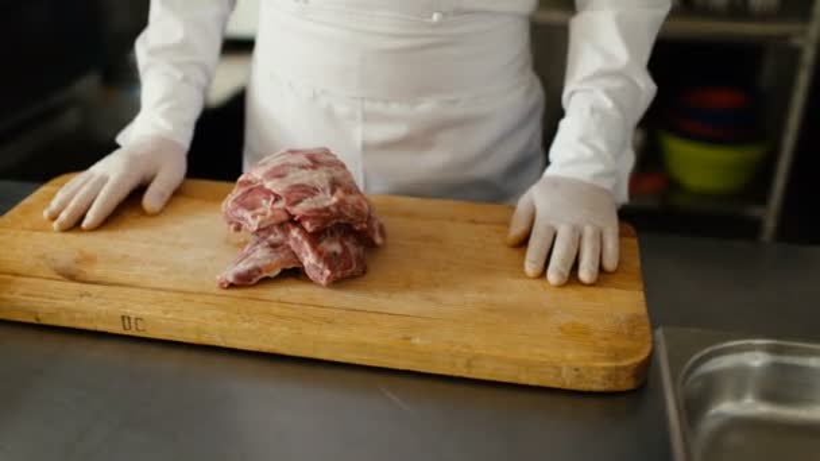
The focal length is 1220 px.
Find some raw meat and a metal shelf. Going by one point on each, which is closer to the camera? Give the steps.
Raw meat: at (301, 219), depth ≈ 146.4 cm
Metal shelf: at (703, 27), depth ≈ 266.7 cm
Depths: 146.4 < 266.7
Closer to the camera: raw meat
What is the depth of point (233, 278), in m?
1.438
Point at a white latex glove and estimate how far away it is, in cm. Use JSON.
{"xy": [120, 183], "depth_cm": 160.5}
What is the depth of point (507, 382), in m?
1.353
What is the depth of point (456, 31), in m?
1.645
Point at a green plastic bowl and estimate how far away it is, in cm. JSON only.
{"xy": [710, 163], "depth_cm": 283.2}
